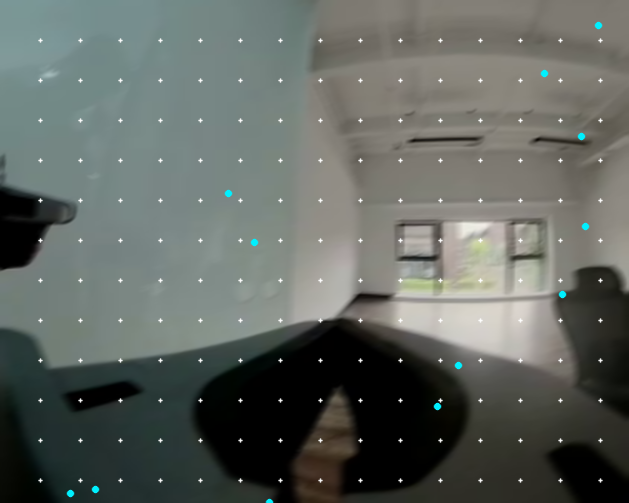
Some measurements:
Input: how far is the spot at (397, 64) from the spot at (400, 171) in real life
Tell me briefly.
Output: ~2.50 m
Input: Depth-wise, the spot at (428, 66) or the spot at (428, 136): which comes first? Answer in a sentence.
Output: That's the spot at (428, 66).
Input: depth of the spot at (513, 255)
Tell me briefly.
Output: Estimated at 3.73 m.
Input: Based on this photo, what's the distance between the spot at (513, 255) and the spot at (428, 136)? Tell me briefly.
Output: Close to 3.09 m.
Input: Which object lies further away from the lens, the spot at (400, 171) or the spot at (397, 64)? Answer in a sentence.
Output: The spot at (400, 171), it's more distant.
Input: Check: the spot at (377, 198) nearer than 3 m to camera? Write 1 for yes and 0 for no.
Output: 0
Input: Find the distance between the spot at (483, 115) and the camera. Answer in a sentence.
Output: It's about 2.82 m away.
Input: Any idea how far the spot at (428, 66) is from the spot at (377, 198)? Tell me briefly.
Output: About 2.81 m apart.
